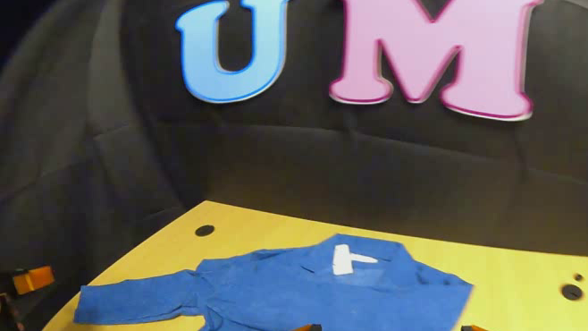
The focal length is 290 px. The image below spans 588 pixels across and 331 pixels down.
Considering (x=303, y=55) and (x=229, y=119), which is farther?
(x=229, y=119)

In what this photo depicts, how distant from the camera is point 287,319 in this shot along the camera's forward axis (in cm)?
35.7

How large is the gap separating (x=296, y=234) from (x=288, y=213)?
4.00 inches

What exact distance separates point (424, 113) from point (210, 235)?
570 mm

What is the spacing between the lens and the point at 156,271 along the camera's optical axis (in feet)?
1.757

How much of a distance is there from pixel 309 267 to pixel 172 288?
28.2 centimetres

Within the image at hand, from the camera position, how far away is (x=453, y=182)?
0.473 m

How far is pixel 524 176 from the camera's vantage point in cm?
39.0

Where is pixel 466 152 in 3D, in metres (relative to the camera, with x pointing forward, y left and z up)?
(0.436, -0.301, 0.036)

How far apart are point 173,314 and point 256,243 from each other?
0.879ft

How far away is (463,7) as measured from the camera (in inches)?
13.29

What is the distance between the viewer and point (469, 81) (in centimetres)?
38.3

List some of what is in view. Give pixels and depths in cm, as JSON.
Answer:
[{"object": "yellow wooden table", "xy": [530, 276], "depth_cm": 35.9}, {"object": "blue shirt", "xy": [358, 314], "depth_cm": 35.6}]

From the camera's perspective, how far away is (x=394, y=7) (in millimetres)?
396

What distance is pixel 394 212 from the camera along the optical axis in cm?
56.9

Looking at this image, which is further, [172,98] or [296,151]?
[172,98]

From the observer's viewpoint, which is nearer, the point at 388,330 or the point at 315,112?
the point at 388,330

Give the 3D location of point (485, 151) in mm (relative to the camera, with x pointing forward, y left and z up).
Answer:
(416, -329, 40)
